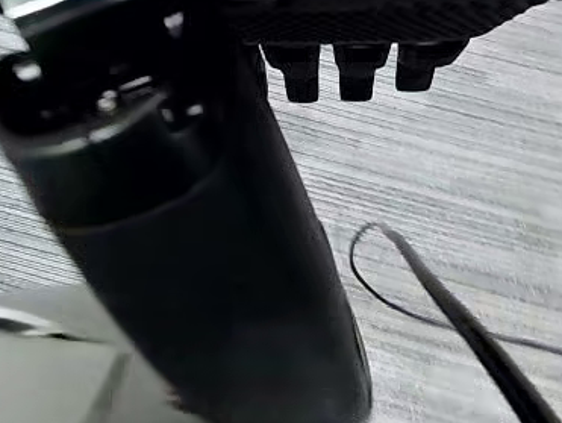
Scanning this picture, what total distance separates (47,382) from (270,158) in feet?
0.238

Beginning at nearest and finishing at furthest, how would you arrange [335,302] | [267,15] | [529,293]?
1. [267,15]
2. [335,302]
3. [529,293]

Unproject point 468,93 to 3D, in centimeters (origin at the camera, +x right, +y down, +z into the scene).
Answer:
(27.5, -17.3, 63.1)

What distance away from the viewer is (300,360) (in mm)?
84

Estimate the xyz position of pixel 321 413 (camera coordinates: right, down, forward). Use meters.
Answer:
(0.009, 0.042, 0.096)

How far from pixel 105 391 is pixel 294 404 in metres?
0.038

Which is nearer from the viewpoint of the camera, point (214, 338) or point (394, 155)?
point (214, 338)

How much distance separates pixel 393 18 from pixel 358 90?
7.1 cm

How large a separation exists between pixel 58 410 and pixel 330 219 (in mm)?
557

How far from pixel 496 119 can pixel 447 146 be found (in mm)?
83

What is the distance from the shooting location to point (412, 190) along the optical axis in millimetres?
628

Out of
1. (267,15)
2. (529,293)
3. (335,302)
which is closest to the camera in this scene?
(267,15)

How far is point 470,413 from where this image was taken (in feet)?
1.979

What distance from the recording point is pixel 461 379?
607 millimetres

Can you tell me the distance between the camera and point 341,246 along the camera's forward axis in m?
0.633

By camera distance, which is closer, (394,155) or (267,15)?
(267,15)

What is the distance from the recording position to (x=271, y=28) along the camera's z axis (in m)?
0.065

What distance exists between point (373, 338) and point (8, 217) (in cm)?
53.9

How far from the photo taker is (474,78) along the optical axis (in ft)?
2.073

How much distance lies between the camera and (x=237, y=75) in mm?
57

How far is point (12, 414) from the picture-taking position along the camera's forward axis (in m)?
0.091

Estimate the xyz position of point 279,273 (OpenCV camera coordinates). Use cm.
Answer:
(0.0, 0.9, 7.0)

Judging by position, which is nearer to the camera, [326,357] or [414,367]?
[326,357]
